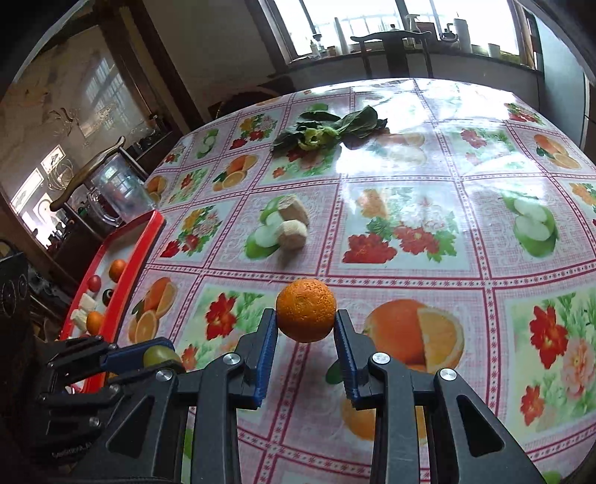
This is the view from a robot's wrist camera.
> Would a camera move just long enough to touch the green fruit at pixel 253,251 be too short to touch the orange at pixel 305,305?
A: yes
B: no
B
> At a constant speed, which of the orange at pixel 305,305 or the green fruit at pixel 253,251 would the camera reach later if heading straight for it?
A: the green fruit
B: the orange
A
